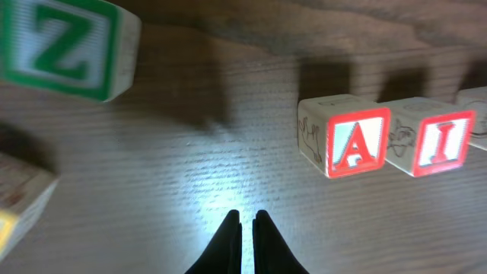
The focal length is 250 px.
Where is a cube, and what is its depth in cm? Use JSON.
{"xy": [344, 121], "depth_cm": 10.1}
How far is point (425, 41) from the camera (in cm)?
12.9
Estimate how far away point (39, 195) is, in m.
0.100
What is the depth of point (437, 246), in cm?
19.3
